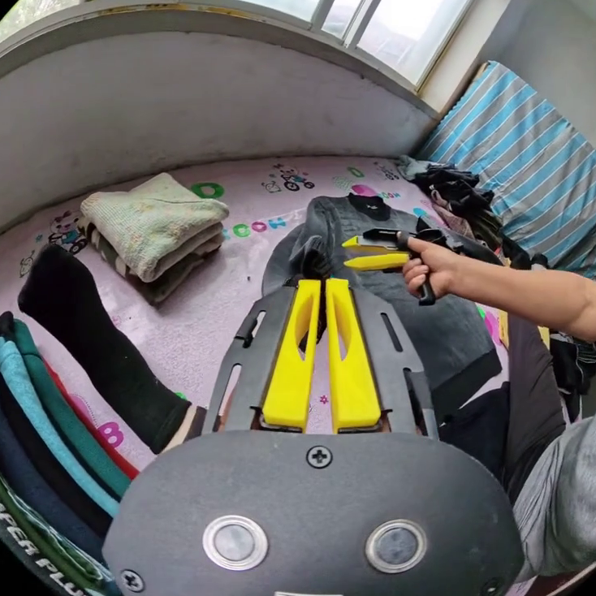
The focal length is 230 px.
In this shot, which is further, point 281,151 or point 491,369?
point 281,151

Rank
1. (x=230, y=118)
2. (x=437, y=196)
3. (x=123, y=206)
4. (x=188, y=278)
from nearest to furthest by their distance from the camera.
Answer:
(x=123, y=206)
(x=188, y=278)
(x=230, y=118)
(x=437, y=196)

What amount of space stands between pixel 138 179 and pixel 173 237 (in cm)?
47.2

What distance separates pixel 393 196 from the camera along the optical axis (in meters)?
1.02

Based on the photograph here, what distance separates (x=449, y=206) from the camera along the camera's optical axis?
1057 millimetres

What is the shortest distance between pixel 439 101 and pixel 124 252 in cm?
210.4

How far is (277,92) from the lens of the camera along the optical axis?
610mm

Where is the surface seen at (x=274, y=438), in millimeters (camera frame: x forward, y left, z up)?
(53, 6, -36)

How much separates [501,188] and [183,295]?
186.5 centimetres

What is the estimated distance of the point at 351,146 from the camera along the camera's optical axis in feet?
3.55

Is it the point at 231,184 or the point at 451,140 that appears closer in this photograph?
the point at 231,184

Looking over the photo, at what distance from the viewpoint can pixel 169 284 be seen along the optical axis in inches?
16.92

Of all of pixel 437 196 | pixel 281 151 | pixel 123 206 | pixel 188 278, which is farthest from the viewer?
pixel 437 196

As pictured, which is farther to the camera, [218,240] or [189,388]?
[218,240]

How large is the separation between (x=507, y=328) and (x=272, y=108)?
52.34 inches

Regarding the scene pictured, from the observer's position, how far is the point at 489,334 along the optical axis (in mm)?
692

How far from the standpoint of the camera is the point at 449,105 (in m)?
1.07

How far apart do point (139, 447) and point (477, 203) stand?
161.3 centimetres

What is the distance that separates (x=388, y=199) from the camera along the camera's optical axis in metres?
0.98

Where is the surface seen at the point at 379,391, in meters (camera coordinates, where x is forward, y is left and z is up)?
(0.069, -0.026, -0.031)

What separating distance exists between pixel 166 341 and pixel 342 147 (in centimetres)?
120.9

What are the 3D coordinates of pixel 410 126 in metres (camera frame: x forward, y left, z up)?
(1.153, -0.749, 1.158)

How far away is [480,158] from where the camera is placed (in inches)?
42.06
